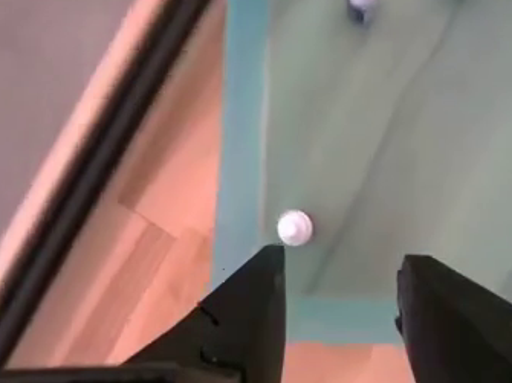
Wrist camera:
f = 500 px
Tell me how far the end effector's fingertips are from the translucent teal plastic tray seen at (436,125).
Approx. 19.5 cm.
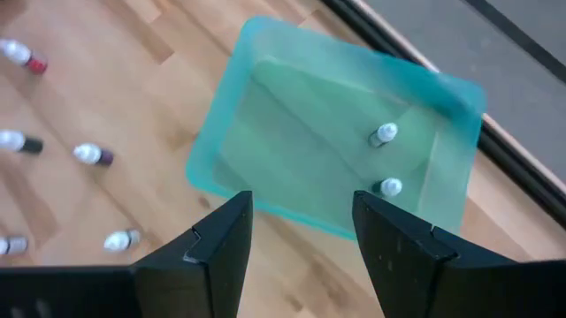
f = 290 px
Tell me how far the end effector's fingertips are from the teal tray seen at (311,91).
Approx. 26.1 cm.
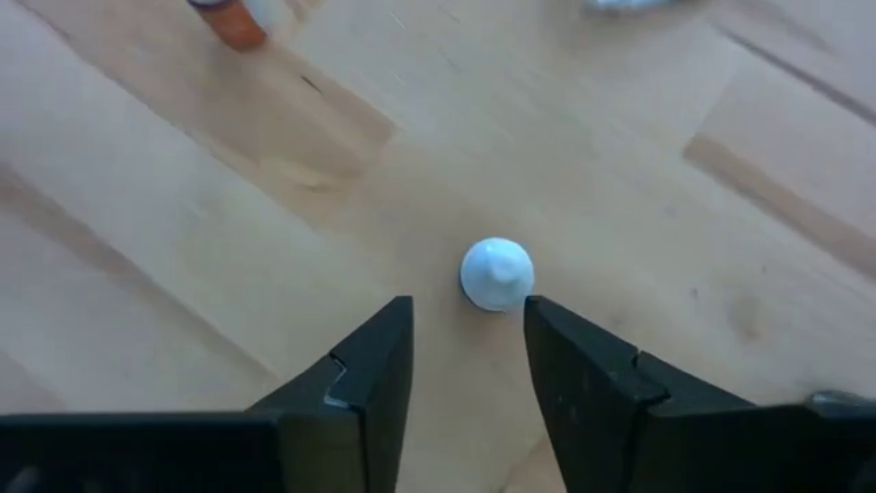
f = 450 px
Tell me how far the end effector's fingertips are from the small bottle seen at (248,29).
Approx. 11.8 cm.
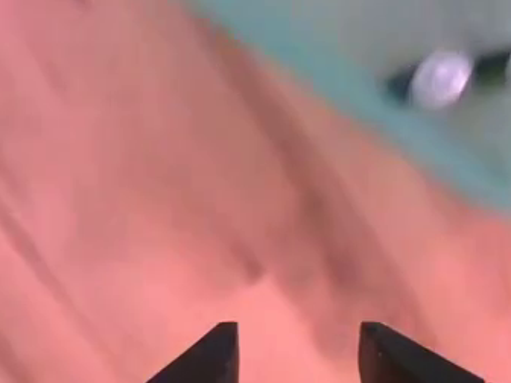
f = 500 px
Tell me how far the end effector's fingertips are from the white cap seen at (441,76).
Approx. 14.2 cm.
